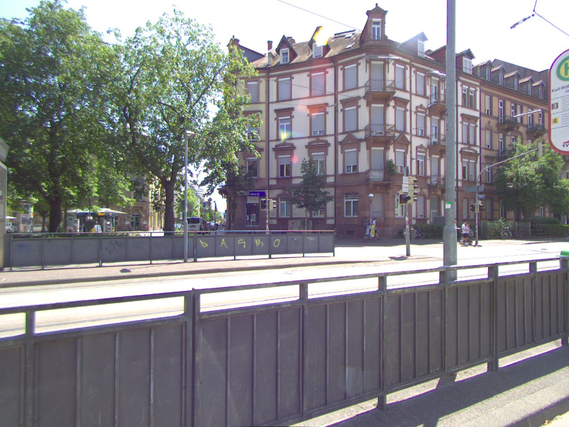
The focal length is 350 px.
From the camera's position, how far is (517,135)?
42245mm

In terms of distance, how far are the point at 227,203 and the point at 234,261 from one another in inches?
996

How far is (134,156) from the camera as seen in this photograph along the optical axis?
1964 centimetres

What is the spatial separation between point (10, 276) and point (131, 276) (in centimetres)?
256

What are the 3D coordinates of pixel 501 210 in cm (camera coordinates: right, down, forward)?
(2448, -32, 4020)

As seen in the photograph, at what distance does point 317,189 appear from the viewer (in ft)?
95.2

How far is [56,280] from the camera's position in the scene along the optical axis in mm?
8031

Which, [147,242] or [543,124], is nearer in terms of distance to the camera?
[543,124]

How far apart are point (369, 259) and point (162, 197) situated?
12.9 metres

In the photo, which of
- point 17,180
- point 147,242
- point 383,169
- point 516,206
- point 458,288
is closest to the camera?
point 458,288

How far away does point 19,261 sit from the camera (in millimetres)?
9195

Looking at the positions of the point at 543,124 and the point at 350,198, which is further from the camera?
the point at 350,198

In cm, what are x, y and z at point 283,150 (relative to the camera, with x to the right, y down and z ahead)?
(-6, -580, 3383)

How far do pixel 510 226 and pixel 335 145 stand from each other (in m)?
17.4

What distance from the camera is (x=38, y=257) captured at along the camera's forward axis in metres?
9.41

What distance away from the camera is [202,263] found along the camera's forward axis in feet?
33.9

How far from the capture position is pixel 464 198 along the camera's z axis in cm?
3643

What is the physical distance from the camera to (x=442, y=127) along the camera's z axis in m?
3.21

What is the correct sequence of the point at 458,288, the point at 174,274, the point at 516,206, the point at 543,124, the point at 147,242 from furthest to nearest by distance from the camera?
the point at 516,206 → the point at 147,242 → the point at 174,274 → the point at 458,288 → the point at 543,124

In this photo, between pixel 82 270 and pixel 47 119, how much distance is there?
15.3 m

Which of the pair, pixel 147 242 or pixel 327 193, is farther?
pixel 327 193

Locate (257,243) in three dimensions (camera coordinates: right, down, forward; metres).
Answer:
(-1.01, 1.06, 12.92)

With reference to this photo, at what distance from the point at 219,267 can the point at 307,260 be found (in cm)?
307
